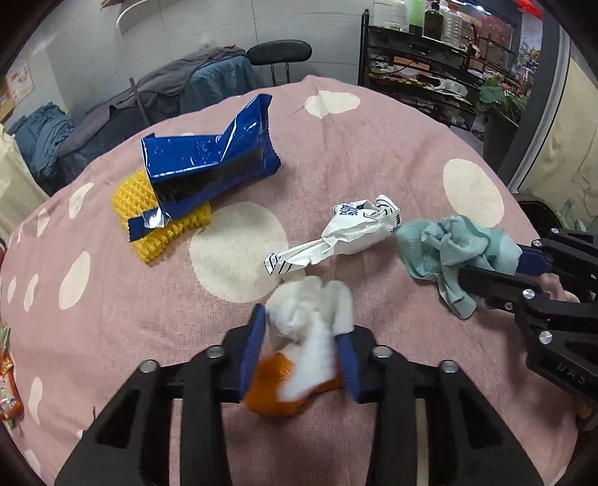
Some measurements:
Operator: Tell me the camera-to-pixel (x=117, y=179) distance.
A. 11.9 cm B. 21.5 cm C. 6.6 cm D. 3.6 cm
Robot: B
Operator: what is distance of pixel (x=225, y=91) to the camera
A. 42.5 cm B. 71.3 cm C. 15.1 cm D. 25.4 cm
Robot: B
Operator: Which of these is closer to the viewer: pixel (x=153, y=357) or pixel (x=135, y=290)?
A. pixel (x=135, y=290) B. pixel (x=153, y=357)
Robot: B
